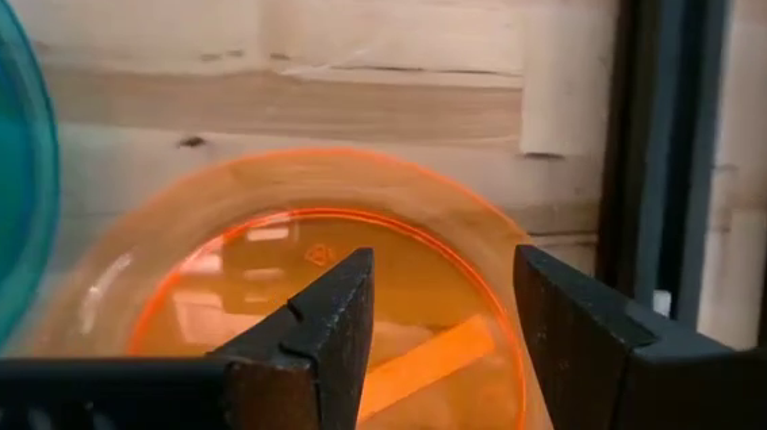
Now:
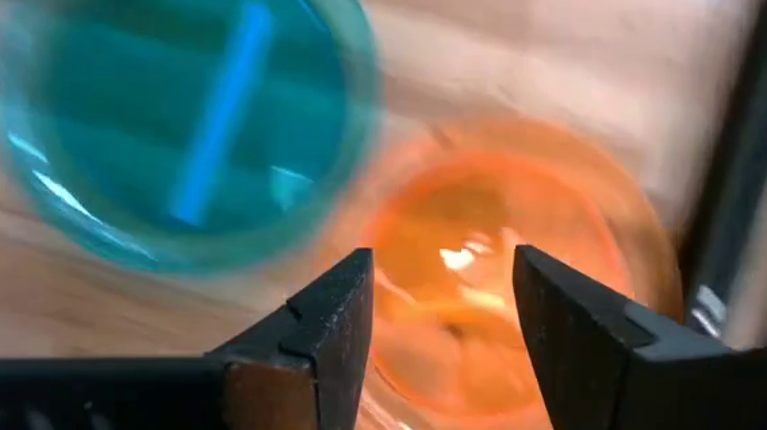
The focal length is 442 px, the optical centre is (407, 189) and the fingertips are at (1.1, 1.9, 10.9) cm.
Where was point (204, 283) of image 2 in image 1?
out of view
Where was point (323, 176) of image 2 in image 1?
[26, 240]
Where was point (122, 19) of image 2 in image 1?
out of view
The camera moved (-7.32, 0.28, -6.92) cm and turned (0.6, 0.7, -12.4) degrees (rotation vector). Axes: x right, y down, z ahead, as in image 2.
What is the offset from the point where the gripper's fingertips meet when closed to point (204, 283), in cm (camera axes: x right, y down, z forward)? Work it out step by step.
Same point in image 1: out of view, so can't triangulate
Estimated depth ≈ 19.5 cm
Right of the camera = (x − centre x) × depth ÷ focal length = (204 − 407) × 19.5 ÷ 442 = -9.0 cm
Down from the camera = (y − centre y) × depth ÷ focal length = (283 − 189) × 19.5 ÷ 442 = 4.1 cm
From the fingertips = (right, down, depth) − fingertips = (-9.0, 4.1, 19.5) − (1.1, 1.9, 10.9) = (-10.1, 2.2, 8.6) cm
Between the fingers? no
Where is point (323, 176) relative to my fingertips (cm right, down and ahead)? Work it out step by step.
Same point in image 1: (26, 240)
Lens distortion: small
With the camera's turn undone = (26, 240) rotated by (-0.6, -0.7, 12.4) degrees = (14, 161)
Parallax in x = 14 − 323 = -309 px
Pixels from centre = 14 − 407 = -393 px
Depth = (focal length × move right − pixels from centre × move ahead) ÷ parallax = (442 × (-7.32) − (-393) × (-6.92)) ÷ (-309) = (-3235.44 − 2719.56) ÷ (-309) = -5955 ÷ (-309) = 19.3 cm
Right of the camera = (x − centre x) × depth ÷ focal length = (323 − 407) × 19.3 ÷ 442 = -3.7 cm
Down from the camera = (y − centre y) × depth ÷ focal length = (176 − 189) × 19.3 ÷ 442 = -0.6 cm
From the fingertips = (right, down, depth) − fingertips = (-3.7, -0.6, 19.3) − (1.1, 1.9, 10.9) = (-4.8, -2.5, 8.4) cm
Between the fingers? no
